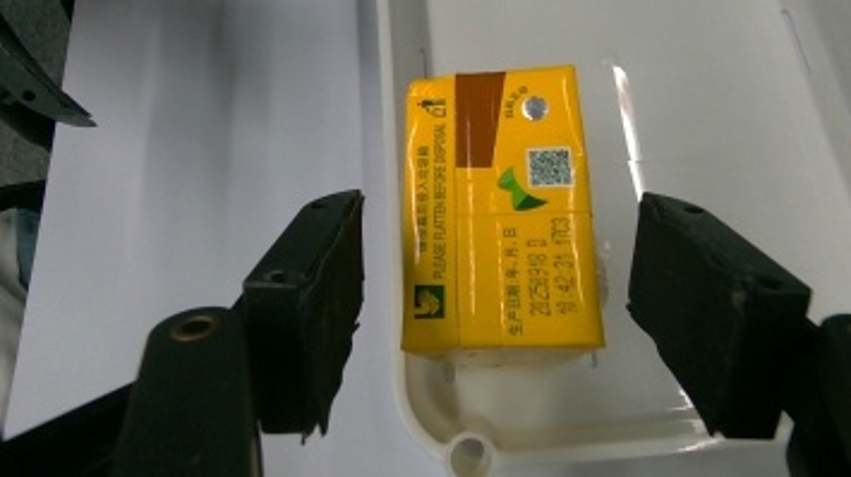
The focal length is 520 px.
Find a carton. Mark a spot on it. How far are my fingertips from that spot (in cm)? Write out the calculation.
Where the fingertips would meet: pixel (489, 219), depth: about 11.2 cm
Carton: pixel (499, 214), depth: about 11.1 cm
Ahead = object depth - fingertip depth = 11.1 - 11.2 = -0.1 cm
Right of the fingertips: about 0.2 cm
Down from the fingertips: about -0.1 cm
Distance = sqrt(ahead^2 + right^2 + down^2) = sqrt((-0.1)^2 + 0.2^2 + (-0.1)^2) = 0.2 cm
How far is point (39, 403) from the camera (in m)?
0.21
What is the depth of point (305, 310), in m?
0.07
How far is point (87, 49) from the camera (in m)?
0.27
